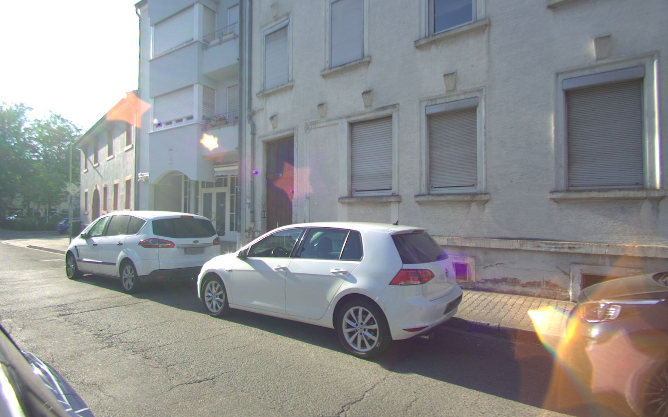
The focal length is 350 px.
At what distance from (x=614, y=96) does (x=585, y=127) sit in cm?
57

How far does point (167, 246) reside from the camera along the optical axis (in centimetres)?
664

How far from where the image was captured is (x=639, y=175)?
209 inches

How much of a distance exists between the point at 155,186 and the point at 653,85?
16.5 metres

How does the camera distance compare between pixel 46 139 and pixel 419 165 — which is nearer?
pixel 419 165

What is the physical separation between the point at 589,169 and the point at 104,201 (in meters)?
23.2

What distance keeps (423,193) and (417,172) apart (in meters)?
0.47

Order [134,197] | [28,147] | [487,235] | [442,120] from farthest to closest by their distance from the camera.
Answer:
[28,147], [134,197], [442,120], [487,235]

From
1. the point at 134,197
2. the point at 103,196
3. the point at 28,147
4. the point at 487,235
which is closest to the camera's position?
the point at 487,235

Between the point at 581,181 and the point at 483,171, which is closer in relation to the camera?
the point at 581,181

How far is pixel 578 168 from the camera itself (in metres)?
5.75

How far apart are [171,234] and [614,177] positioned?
771 centimetres

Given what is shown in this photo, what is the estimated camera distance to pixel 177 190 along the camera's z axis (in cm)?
1659

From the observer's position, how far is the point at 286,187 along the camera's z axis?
9892 mm

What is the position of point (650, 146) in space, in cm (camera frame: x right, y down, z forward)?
(477, -88, 515)

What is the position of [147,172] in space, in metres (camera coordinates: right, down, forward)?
(-7.04, -1.31, 13.46)

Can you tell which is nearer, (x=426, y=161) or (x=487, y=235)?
(x=487, y=235)

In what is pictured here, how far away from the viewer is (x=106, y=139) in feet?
65.9

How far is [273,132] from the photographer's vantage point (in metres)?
9.99

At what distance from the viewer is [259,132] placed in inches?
405

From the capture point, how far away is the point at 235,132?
10994 mm

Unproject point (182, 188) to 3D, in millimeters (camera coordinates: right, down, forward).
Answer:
(-6405, -806, 15211)

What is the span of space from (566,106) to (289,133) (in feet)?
21.3
